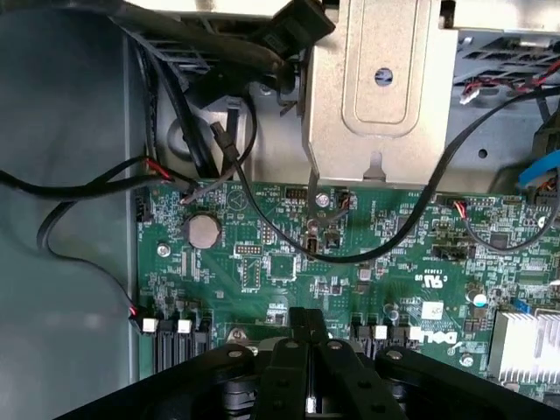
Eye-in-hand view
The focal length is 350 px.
**Question:** Which would the camera see as farther away: the spot at <80, 317> or the motherboard located at <289, 263>?
**Answer:** motherboard located at <289, 263>

**Question:** Which would the camera see as farther away: the spot at <489, 64> or the spot at <143, 79>?
**Answer:** spot at <143, 79>

**Question:** Which would the camera see as farther away: the spot at <505, 249> or the spot at <396, 86>?
**Answer:** spot at <505, 249>

**Question:** Which would the camera see as farther away: the spot at <18, 298> or the spot at <126, 266>?
**Answer:** spot at <126, 266>

**Question:** The spot at <489, 64> is how far from the motherboard located at <289, 263>, in meters?
**Answer:** 0.145

**Question:** Roughly how far is the spot at <126, 266> from the spot at <396, 86> in the actual scene, in meters?
**Answer:** 0.173

**Question:** Quick check: how far is the spot at <505, 249> from the spot at <80, 317>, in meters?
**Answer:** 0.227

**Question:** Tell me how far it is between the spot at <143, 79> and the spot at <18, 298>. Report lengths in meters.
**Answer:** 0.136

